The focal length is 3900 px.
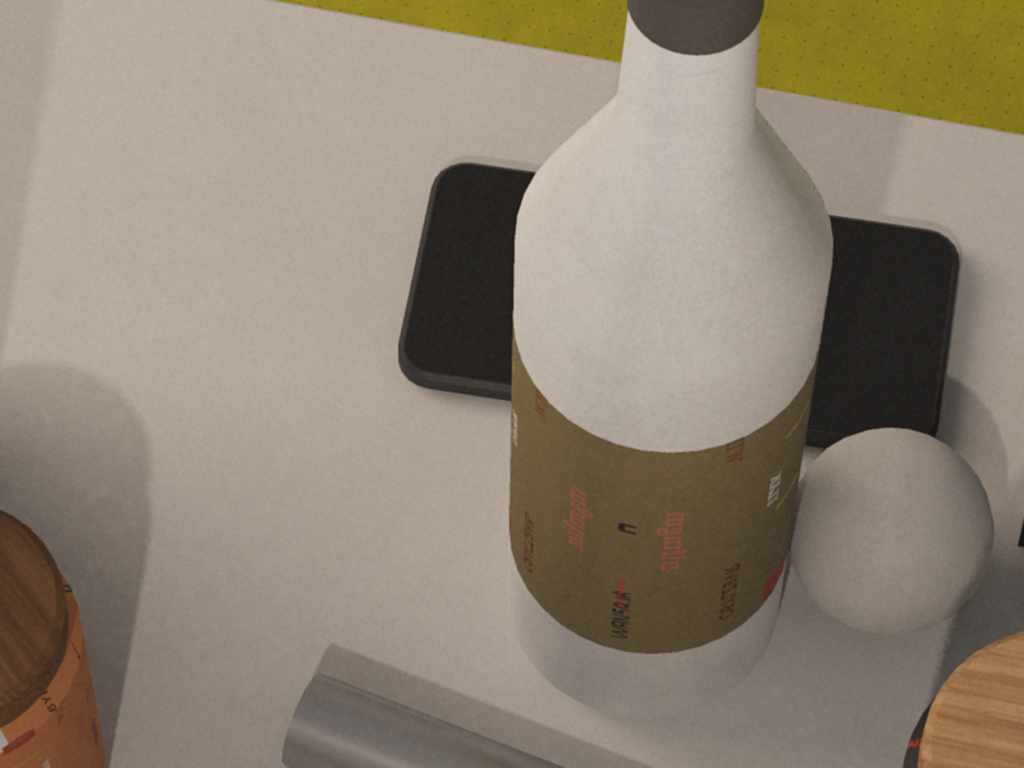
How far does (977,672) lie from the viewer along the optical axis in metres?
0.936

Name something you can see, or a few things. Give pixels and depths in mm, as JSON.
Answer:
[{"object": "ball", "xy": [891, 531], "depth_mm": 1044}]

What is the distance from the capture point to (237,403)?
1123mm

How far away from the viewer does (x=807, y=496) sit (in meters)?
1.060

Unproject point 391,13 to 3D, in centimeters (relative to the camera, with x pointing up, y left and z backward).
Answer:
(19.7, 6.4, -207.3)

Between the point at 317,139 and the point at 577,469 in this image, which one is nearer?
the point at 577,469

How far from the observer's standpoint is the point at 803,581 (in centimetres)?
106.6

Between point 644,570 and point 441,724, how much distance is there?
8.4cm

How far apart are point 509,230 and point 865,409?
118 millimetres

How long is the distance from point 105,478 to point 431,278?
112 millimetres

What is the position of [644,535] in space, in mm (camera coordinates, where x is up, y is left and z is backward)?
(-38, -33, -982)

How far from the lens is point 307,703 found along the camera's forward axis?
104.6 cm

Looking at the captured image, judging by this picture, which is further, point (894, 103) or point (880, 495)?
point (894, 103)

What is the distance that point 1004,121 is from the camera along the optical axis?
6.701ft

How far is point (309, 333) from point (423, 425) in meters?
0.045

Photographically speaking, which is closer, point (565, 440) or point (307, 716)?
point (565, 440)

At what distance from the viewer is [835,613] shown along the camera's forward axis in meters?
1.064

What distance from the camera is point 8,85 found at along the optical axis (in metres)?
1.178
